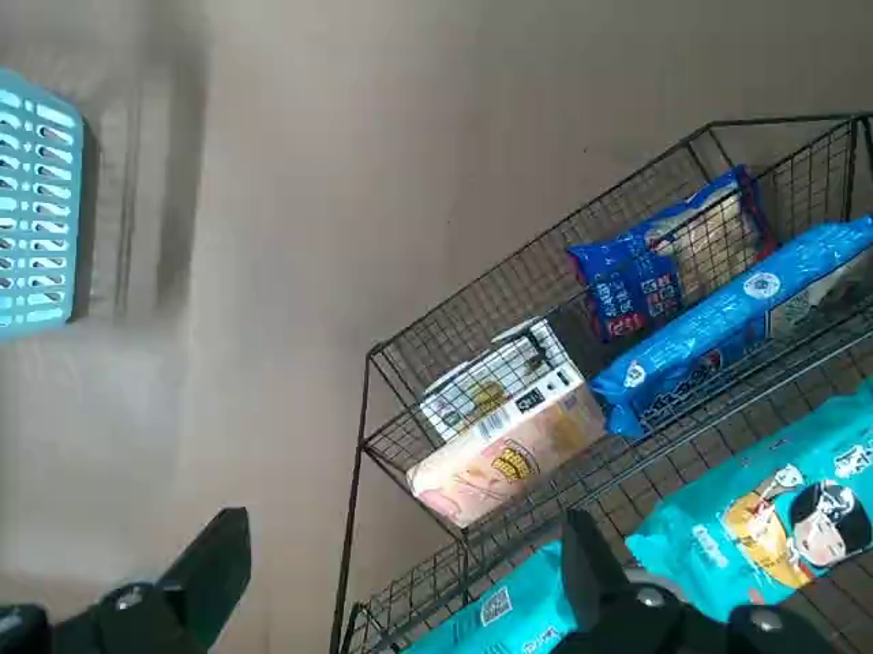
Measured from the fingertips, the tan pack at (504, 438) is 24.6cm away.
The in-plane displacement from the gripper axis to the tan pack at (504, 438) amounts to 5.7cm to the right and 5.4cm down.
